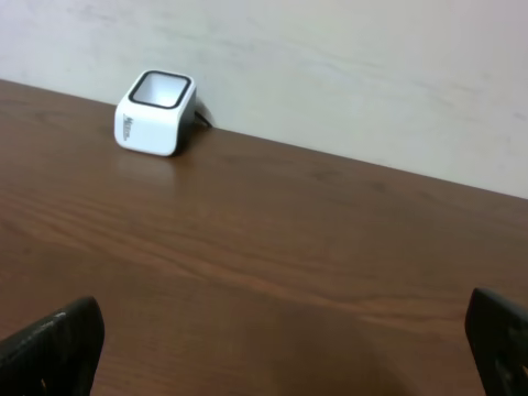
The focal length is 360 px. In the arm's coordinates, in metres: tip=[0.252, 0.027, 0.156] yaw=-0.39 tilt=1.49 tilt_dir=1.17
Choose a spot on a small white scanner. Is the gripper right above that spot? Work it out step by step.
Small white scanner: at (155, 113)
Where the gripper would land: below the image
Offset right in the image: about -0.156 m
Offset up in the image: about 0.405 m
Image right, in the arm's axes = (cos(yaw), sin(yaw)) = (cos(-0.39), sin(-0.39)) = (0.925, -0.380)
Image up, in the arm's axes = (-sin(yaw), cos(yaw)) = (0.380, 0.925)
Move = offset right * image right + offset up * image up = -0.156 * (0.925, -0.380) + 0.405 * (0.380, 0.925) = (0.010, 0.434) m
Goal = tip + move = (0.252, 0.027) + (0.010, 0.434) = (0.262, 0.461) m
Length of the move = sqrt(0.010^2 + 0.434^2) = 0.434 m
Lined up (within 0.02 m)? 0.434 >= 0.02, so no
